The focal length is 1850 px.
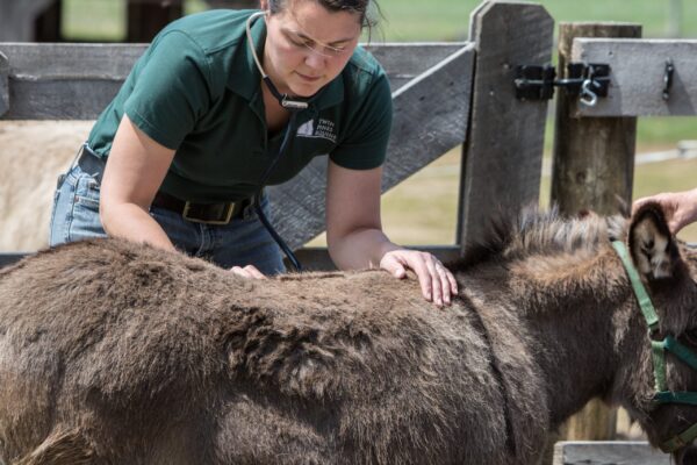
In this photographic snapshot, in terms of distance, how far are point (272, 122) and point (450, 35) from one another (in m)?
55.7

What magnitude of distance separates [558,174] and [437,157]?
2.27 ft

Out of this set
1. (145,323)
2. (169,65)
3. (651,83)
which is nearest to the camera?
(145,323)

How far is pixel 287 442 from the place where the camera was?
5097mm

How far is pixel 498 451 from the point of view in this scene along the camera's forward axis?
554cm

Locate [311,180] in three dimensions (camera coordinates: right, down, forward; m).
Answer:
(-0.17, -0.24, 8.50)

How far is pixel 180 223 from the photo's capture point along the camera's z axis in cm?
687

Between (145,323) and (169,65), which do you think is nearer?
(145,323)

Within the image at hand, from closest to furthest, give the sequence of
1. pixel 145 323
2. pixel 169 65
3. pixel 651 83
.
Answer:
pixel 145 323
pixel 169 65
pixel 651 83

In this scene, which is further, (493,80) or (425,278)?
(493,80)

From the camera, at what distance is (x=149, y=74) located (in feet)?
19.6

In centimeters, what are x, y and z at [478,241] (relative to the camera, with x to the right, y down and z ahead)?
(47, 3, 678)

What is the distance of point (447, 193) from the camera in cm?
2527

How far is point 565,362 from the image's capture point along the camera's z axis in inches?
236

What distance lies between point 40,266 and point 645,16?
72.1 meters

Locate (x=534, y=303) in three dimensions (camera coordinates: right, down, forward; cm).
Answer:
(60, 23, 595)

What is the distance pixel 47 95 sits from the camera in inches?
319

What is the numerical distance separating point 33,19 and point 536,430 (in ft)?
74.8

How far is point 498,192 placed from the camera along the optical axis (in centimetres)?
872

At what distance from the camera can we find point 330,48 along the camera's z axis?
5.70m

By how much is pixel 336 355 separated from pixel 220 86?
1.20 meters

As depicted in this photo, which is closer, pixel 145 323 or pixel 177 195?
pixel 145 323

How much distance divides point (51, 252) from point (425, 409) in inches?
46.5
